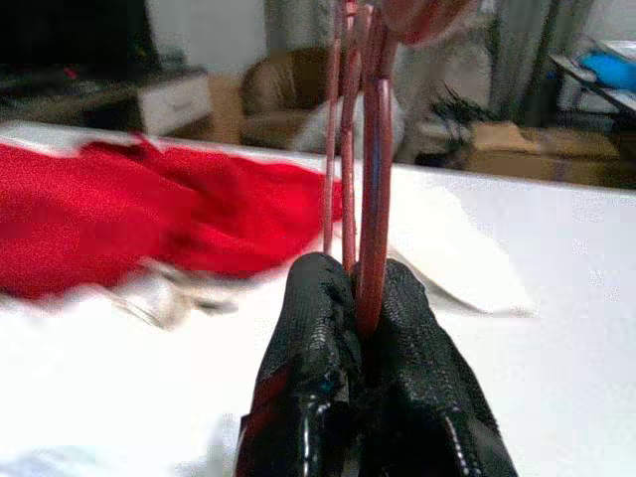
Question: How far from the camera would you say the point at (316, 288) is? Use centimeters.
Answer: Around 7 centimeters.

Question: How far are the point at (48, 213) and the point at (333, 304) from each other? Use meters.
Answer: About 0.20 meters, straight-line.

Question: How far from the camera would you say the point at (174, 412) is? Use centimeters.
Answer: 17 centimeters, roughly.

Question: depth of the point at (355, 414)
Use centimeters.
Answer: Depth: 6 centimeters.

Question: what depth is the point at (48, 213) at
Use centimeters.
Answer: I'd say 21 centimeters.

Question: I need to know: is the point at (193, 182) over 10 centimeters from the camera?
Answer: yes

